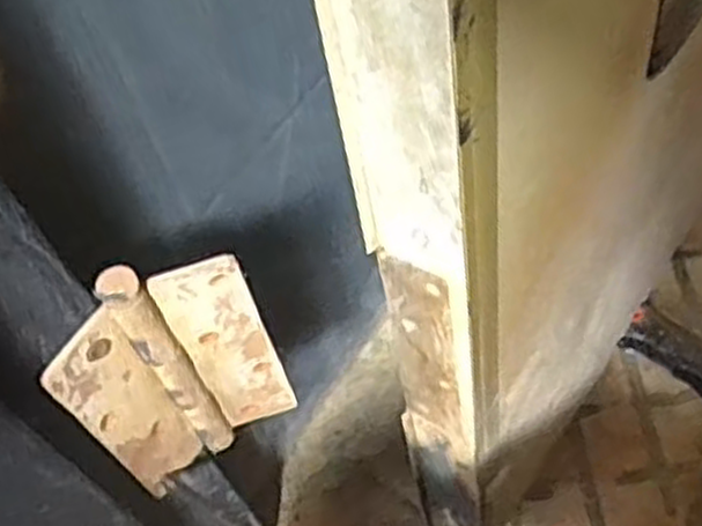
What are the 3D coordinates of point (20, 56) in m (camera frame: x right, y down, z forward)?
(-0.086, -0.054, 0.253)

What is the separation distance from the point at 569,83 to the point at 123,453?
196mm

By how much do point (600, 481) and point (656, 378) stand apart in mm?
74

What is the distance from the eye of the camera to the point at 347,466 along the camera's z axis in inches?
21.19

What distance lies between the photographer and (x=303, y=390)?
0.516m

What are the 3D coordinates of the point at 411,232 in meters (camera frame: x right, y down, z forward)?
(0.018, -0.008, 0.264)

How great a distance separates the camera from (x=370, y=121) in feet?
0.769

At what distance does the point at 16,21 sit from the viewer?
24.8cm

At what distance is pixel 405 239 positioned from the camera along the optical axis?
269mm

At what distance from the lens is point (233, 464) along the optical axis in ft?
1.694

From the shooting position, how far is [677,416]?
1.722 ft

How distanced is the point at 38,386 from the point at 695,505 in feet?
1.245

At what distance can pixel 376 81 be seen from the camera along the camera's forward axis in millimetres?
221

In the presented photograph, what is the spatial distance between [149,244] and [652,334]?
0.321m

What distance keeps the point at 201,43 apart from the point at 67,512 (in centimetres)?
15.9

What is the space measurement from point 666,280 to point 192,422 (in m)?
0.344

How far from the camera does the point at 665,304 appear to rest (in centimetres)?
56.7

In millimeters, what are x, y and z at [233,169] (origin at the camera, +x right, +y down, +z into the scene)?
(-45, -36, 365)
